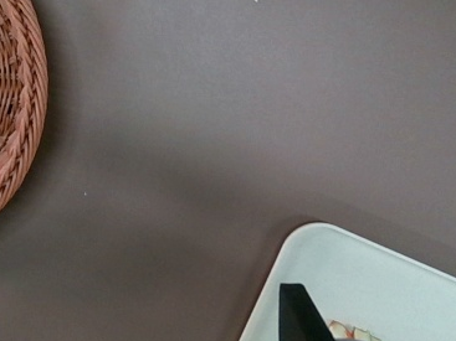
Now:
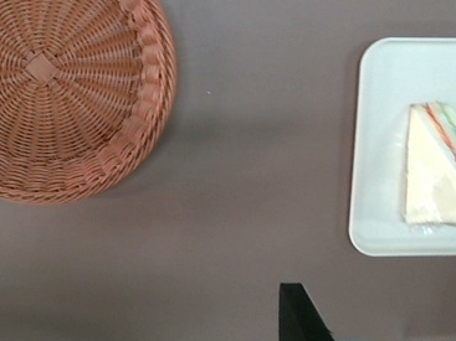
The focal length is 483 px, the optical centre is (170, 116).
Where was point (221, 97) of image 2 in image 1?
[98, 206]
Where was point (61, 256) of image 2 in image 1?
out of view
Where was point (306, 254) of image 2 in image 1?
out of view
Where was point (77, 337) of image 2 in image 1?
out of view
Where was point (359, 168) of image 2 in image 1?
out of view
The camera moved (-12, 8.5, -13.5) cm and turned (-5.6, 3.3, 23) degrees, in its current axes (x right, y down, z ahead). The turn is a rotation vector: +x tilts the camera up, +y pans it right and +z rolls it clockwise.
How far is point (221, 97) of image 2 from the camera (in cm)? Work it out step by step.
Match in image 1: (98, 206)
Lens distortion: small
Without the rotation = (98, 206) rotated by (5.6, -3.3, -23) degrees = (103, 186)
Shift in x = 103 - 221 = -118 px
Pixels from centre = 103 - 170 = -67 px
Depth = (focal length * move right - pixels from centre * move ahead) / shift = (483 * (-12) - (-67) * (-13.5)) / (-118) = (-5796 - 904.5) / (-118) = -6700.5 / (-118) = 56.8 cm
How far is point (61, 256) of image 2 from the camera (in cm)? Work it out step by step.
Match in image 1: out of view, so can't triangulate
Estimated depth: about 59.7 cm
